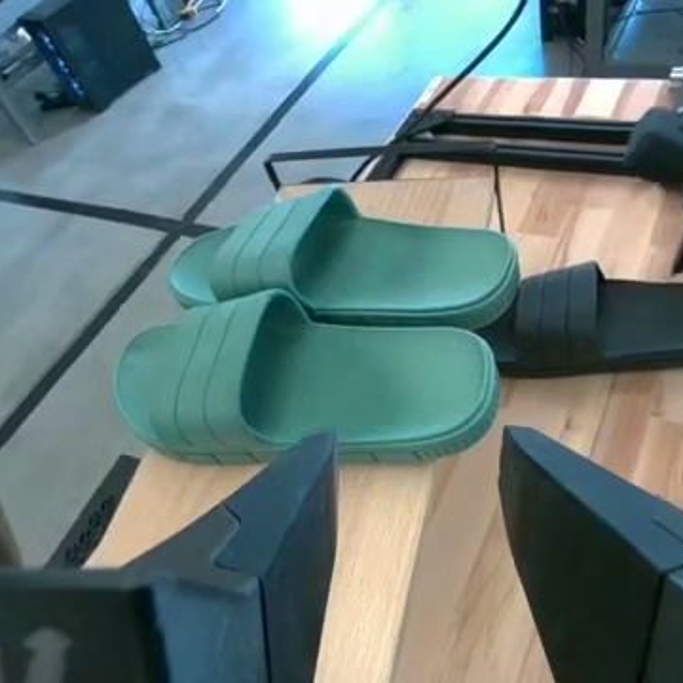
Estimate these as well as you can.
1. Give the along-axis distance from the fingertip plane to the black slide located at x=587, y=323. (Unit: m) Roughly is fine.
Around 0.40 metres forward.
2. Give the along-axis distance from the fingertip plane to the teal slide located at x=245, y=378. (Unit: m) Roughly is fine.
Around 0.24 metres forward.
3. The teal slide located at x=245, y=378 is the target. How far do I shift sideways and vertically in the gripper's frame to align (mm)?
Move 82 millimetres to the left and 85 millimetres down.
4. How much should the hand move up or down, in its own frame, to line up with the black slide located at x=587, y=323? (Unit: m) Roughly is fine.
Move 0.10 metres down.
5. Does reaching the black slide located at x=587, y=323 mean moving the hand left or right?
Right, judging by the image.
